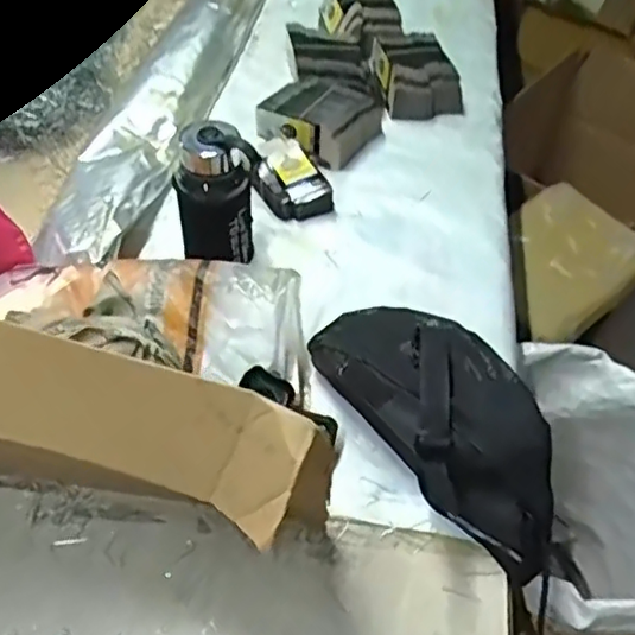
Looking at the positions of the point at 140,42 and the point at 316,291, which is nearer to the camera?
the point at 316,291

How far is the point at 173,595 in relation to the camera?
1.951ft

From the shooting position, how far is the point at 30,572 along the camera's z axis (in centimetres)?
60.5

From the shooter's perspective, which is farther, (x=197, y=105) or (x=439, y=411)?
(x=197, y=105)

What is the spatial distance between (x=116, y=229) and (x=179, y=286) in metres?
0.169

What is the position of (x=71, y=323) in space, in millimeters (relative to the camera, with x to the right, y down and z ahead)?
(-208, 5, 583)

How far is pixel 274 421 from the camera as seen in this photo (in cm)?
40.5

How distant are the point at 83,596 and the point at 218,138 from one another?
457 millimetres

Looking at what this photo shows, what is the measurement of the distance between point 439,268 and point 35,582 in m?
0.535

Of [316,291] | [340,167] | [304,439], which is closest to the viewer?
[304,439]

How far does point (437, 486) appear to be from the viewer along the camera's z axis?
0.584 meters

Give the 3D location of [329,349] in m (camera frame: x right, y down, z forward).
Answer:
(0.012, 0.031, 0.670)

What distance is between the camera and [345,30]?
1107 mm

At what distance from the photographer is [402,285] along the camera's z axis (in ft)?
2.691

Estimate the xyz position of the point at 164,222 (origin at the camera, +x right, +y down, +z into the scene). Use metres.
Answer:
(-0.196, -0.122, 0.881)

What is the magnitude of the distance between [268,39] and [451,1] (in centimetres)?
32.6

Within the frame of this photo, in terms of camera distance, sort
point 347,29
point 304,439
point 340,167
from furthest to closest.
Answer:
point 347,29, point 340,167, point 304,439

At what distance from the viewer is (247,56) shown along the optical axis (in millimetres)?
1129

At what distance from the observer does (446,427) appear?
59.3 centimetres

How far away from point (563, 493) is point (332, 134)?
67.2 centimetres

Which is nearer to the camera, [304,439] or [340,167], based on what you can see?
[304,439]

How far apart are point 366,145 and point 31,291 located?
1.747 feet

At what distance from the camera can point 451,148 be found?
0.992 m
